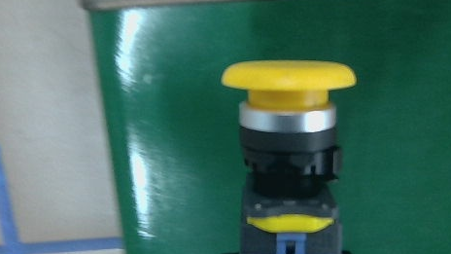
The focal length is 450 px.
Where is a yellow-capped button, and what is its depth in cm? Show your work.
Pixel: (279, 85)
Opposite edges: (289, 60), (289, 110)
Span in pixels = 110 - 60 = 50 px
Actual span ≈ 1.5 cm
Distance from the camera = focal length × actual span / span in pixels = 450 × 1.5 / 50 = 13.5 cm
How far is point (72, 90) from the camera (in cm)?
26.3
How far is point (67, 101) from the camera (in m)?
0.265
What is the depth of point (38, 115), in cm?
26.6
